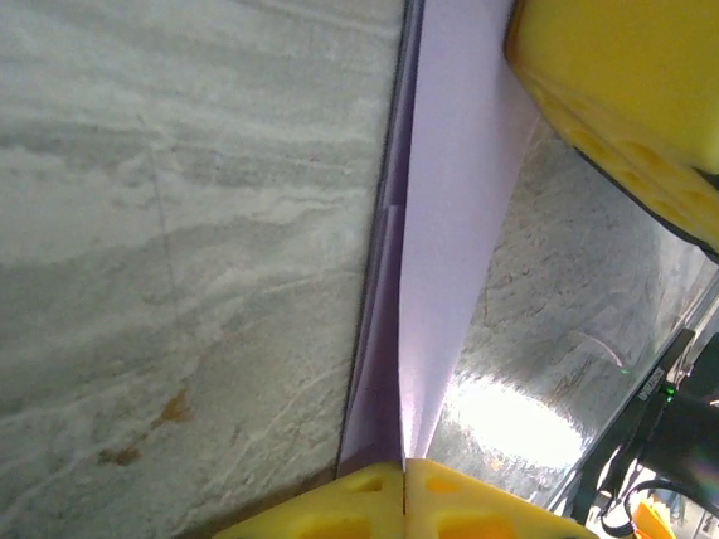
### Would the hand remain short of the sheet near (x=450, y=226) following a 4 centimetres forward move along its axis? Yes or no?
No.

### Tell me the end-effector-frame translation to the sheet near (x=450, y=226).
Right by 0.9 centimetres; up by 4.5 centimetres; forward by 2.0 centimetres.

